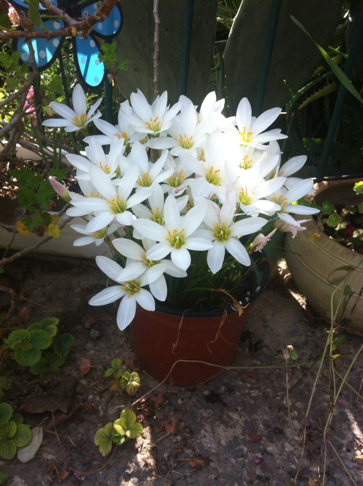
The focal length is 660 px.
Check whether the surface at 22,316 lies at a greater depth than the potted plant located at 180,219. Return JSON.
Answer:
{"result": true}
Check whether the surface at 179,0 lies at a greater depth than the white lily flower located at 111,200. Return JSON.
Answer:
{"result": true}
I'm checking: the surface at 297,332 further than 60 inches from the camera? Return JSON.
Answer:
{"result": false}
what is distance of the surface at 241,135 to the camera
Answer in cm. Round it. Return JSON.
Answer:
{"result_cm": 81}
